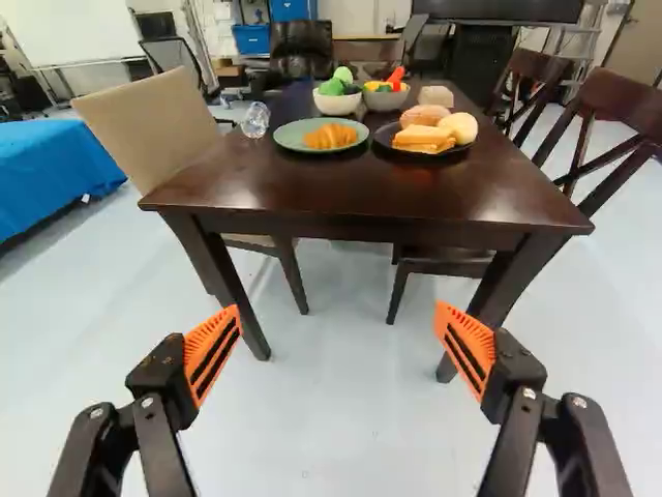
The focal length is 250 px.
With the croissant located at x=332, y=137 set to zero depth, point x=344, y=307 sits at 51.6 cm.
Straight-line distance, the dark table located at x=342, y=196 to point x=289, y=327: 75.5 cm.
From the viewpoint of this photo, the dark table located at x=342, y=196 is 45.7 cm away.
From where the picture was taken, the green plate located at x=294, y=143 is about 63.3 cm away.
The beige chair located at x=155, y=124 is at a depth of 78.7 cm.
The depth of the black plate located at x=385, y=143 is 60.9 cm.
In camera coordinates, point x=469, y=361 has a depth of 13.5 cm.
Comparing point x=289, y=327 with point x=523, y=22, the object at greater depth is point x=523, y=22.
